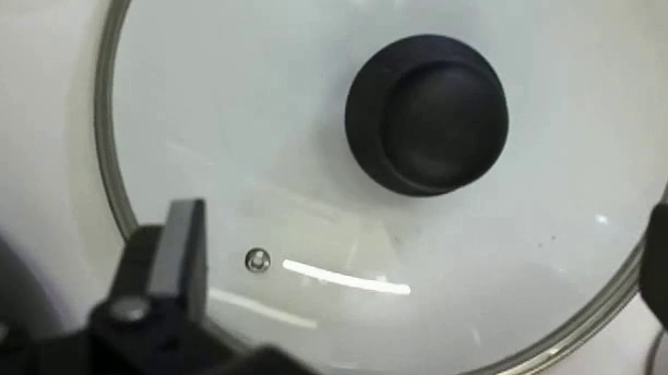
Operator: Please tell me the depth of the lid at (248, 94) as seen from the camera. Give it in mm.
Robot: Around 324 mm
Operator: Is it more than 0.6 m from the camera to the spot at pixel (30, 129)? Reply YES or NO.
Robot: NO
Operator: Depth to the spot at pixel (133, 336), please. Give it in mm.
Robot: Around 109 mm
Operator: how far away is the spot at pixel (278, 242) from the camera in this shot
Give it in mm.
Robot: Around 339 mm
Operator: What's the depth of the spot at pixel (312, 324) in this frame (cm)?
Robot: Around 34.9 cm
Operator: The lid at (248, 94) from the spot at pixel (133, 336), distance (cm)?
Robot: Around 22.3 cm
